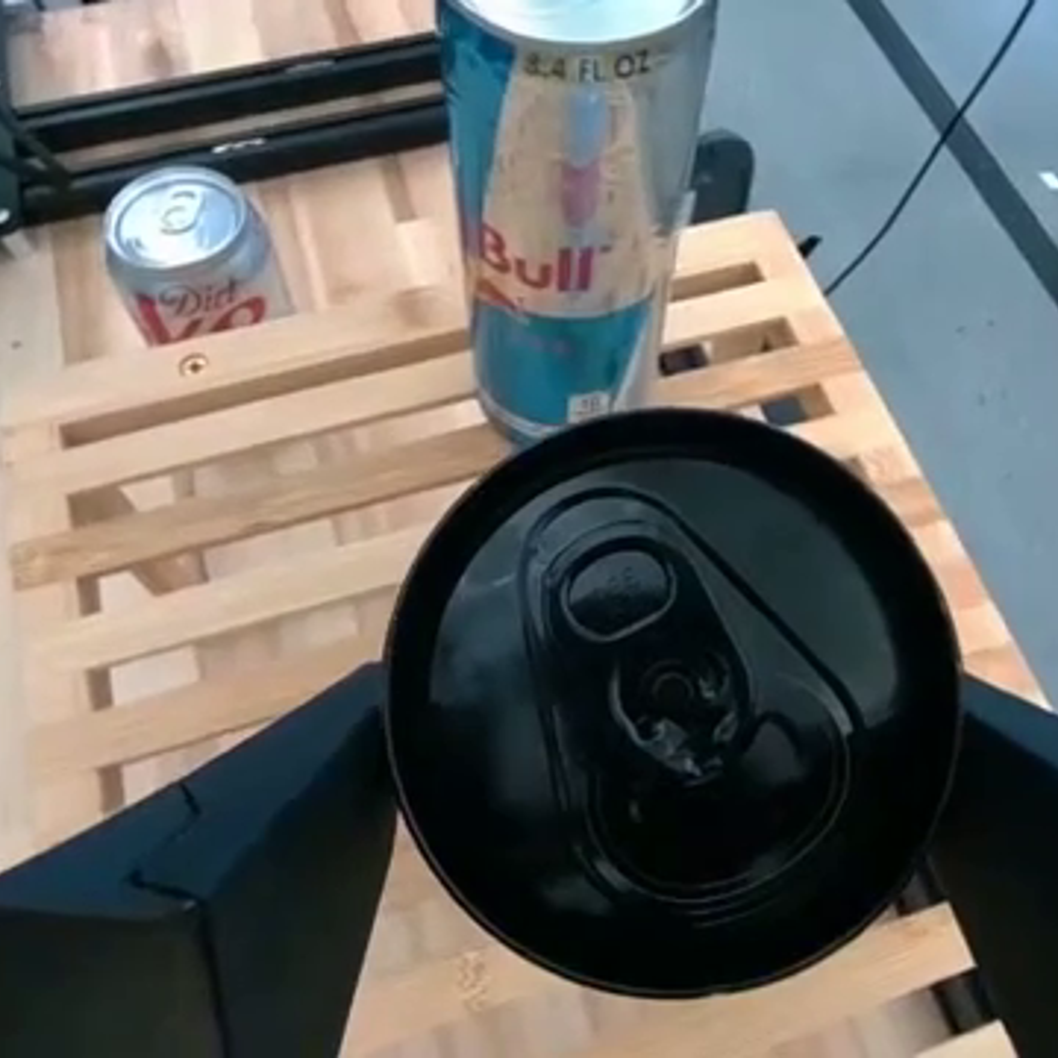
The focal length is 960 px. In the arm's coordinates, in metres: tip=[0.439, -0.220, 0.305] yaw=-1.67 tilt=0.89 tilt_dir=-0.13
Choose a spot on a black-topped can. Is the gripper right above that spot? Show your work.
Black-topped can: pixel (668, 692)
Going straight down, the gripper lands at: (666, 697)
Error right in the picture: about -0.002 m
Error up in the picture: about -0.004 m
Picture right, in the arm's axes = (cos(yaw), sin(yaw)) = (cos(-1.67), sin(-1.67)) = (-0.099, -0.995)
Picture up, in the arm's axes = (-sin(yaw), cos(yaw)) = (0.995, -0.099)
Move = error right * picture right + error up * picture up = -0.002 * (-0.099, -0.995) + (-0.004) * (0.995, -0.099) = (-0.004, 0.002) m
New position = tip + move = (0.439, -0.220) + (-0.004, 0.002) = (0.435, -0.218) m
Length of the move = sqrt((-0.004)^2 + 0.002^2) = 0.004 m
Lined up (within 0.02 m)? 0.004 < 0.02, so yes
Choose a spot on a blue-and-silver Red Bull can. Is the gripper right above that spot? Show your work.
Blue-and-silver Red Bull can: pixel (580, 204)
Going straight down, the gripper lands at: (666, 697)
Error right in the picture: about -0.008 m
Error up in the picture: about 0.114 m
Picture right, in the arm's axes = (cos(yaw), sin(yaw)) = (cos(-1.67), sin(-1.67)) = (-0.099, -0.995)
Picture up, in the arm's axes = (-sin(yaw), cos(yaw)) = (0.995, -0.099)
Move = error right * picture right + error up * picture up = -0.008 * (-0.099, -0.995) + 0.114 * (0.995, -0.099) = (0.114, -0.003) m
New position = tip + move = (0.439, -0.220) + (0.114, -0.003) = (0.553, -0.223) m
Length of the move = sqrt(0.114^2 + (-0.003)^2) = 0.114 m
Lined up (within 0.02 m)? 0.114 >= 0.02, so no
